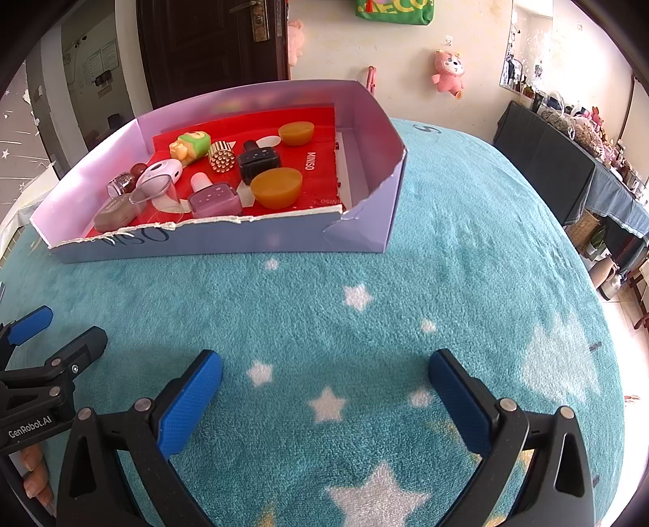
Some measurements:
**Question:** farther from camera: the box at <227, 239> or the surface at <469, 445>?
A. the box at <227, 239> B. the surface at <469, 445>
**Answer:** A. the box at <227, 239>

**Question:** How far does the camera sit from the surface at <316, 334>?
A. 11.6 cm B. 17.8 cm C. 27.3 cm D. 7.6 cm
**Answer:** A. 11.6 cm

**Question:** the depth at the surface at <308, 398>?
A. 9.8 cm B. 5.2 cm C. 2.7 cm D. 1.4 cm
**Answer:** A. 9.8 cm

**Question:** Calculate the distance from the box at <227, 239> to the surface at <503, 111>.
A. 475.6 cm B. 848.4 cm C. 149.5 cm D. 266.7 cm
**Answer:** C. 149.5 cm

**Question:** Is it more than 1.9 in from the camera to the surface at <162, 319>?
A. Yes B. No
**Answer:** A. Yes

